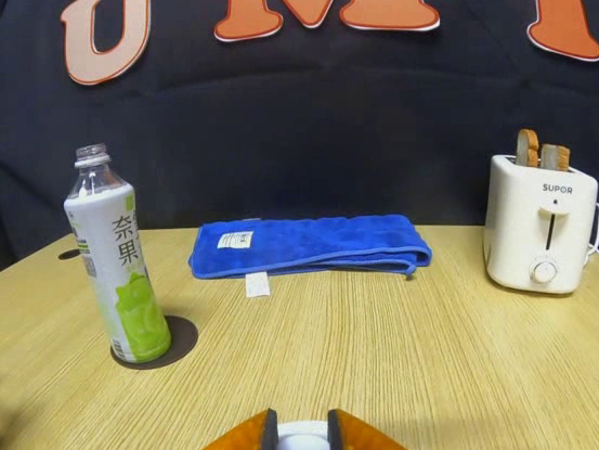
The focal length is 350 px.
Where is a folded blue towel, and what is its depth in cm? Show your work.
Position in the image: (311, 246)
Edges: (188, 263), (427, 245)
Apparent size = √((427 - 188)² + (263 - 245)²) = 240 px
Physical size ≈ 35.7 cm
Depth = focal length · physical size / apparent size = 350 · 35.7 / 240 = 52.1 cm
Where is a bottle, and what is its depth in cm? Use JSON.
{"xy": [116, 260], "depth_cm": 25.3}
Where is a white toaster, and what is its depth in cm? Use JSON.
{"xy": [542, 222], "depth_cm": 32.6}
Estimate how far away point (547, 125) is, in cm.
46.3
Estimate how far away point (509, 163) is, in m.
0.38
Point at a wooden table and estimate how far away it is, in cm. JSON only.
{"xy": [522, 385], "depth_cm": 22.6}
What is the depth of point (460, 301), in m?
0.37
